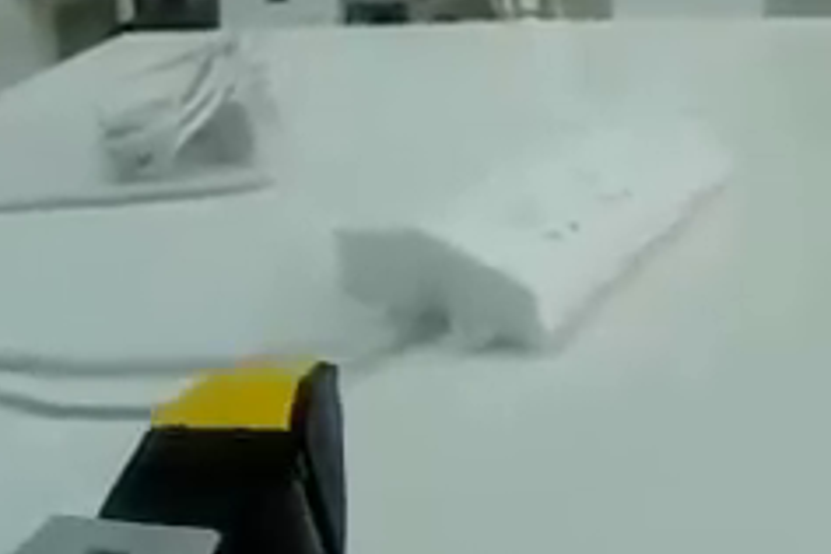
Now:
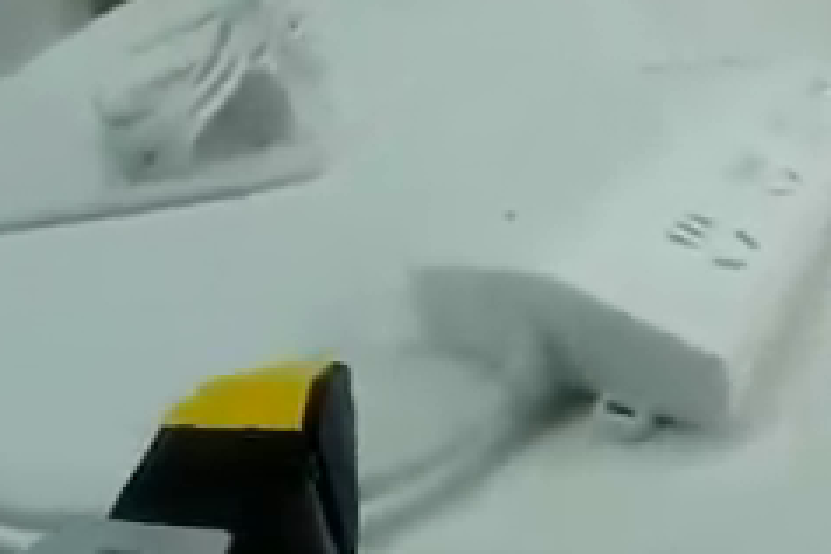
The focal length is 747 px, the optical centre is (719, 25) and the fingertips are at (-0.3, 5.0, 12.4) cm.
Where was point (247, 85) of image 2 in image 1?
[221, 113]
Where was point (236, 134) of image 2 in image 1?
[206, 151]
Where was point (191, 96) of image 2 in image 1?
[175, 117]
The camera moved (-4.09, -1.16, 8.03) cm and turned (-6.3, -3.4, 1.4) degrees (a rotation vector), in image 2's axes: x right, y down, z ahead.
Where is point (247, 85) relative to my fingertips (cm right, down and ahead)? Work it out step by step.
In image 1: (221, 113)
Lens distortion: too large to triangulate
Depth ≈ 28.1 cm
Right of the camera ≈ -20.8 cm
Down from the camera ≈ 2.7 cm
Offset = (right, down, depth) - fingertips = (-20.8, 2.7, 28.1) - (-0.3, 5.0, 12.4) = (-20.5, -2.3, 15.7) cm
Between the fingers? no
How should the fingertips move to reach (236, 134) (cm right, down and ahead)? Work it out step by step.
In image 1: (206, 151)
Lens distortion: too large to triangulate
Depth ≈ 28.0 cm
Right of the camera ≈ -21.5 cm
Down from the camera ≈ 4.9 cm
Offset = (right, down, depth) - fingertips = (-21.5, 4.9, 28.0) - (-0.3, 5.0, 12.4) = (-21.2, -0.1, 15.6) cm
Between the fingers? no
